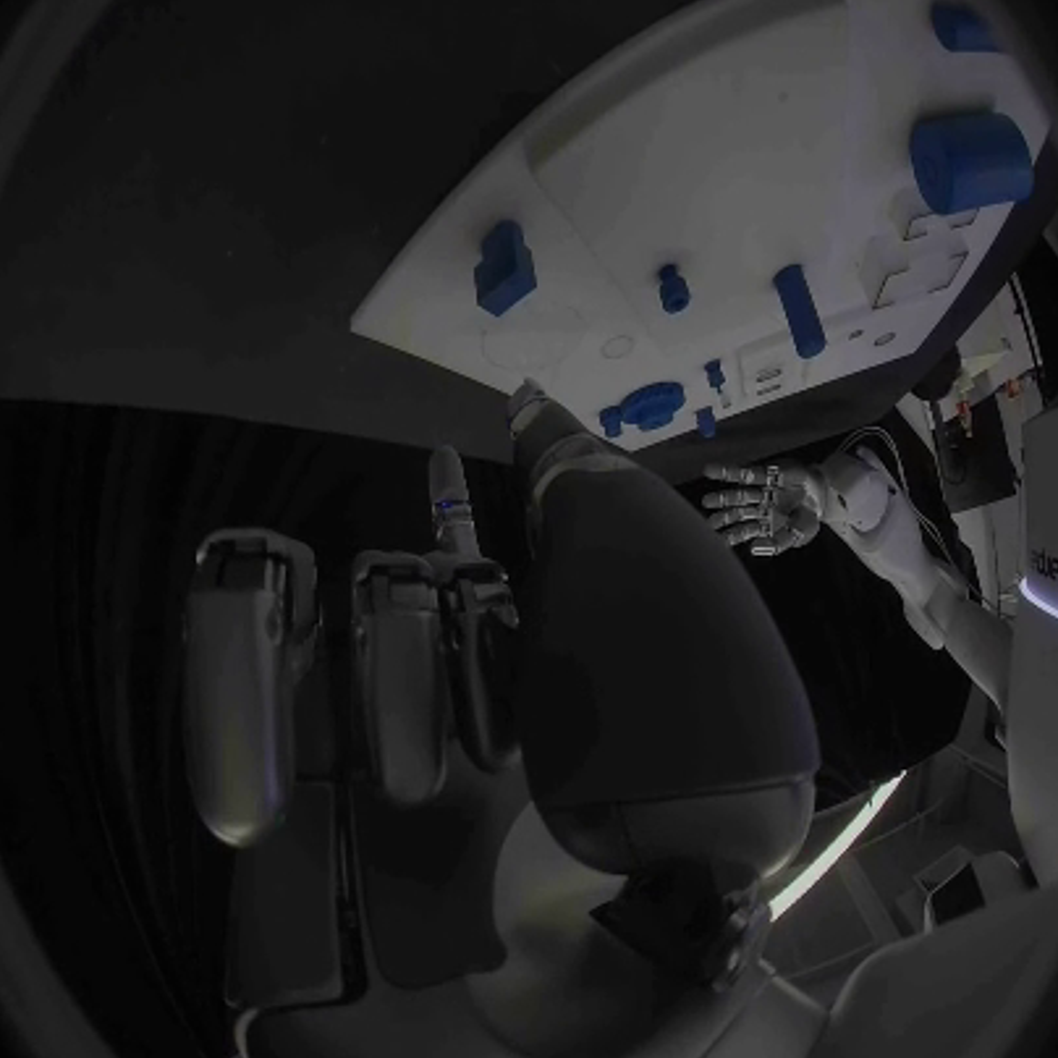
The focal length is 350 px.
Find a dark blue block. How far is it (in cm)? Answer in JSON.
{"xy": [504, 276], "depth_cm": 12.0}
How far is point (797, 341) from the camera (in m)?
0.136
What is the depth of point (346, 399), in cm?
23.1
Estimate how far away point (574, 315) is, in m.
0.190
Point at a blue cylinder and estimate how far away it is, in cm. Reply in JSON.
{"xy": [800, 310], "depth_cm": 13.3}
